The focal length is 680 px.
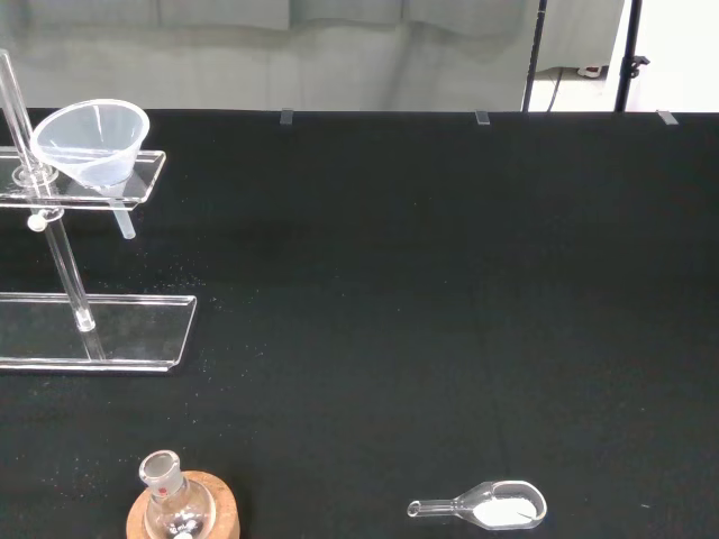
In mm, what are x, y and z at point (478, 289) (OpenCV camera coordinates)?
(127, 20, 750)

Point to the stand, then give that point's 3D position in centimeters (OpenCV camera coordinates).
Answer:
(100, 343), at (-25.3, 7.0, 66.9)

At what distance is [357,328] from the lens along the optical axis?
698 mm

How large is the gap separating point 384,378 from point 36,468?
0.304 metres

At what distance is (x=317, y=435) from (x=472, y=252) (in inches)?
12.23

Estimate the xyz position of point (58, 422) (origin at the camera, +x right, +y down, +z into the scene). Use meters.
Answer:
(-0.262, 0.132, 0.600)

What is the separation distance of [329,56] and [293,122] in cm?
45.0

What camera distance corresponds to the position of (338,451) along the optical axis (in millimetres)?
585

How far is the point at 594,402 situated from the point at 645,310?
153 millimetres

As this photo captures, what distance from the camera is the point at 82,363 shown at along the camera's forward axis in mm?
649

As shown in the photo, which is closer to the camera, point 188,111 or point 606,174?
point 606,174

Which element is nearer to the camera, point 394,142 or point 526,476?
point 526,476

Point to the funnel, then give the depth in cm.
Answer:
(91, 142), 56.8 cm

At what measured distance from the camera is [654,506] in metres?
0.554

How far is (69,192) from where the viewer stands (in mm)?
550

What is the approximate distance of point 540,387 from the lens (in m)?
0.645

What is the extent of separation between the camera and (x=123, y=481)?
55.8 centimetres

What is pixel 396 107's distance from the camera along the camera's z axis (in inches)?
59.52

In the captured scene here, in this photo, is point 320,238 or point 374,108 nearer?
point 320,238
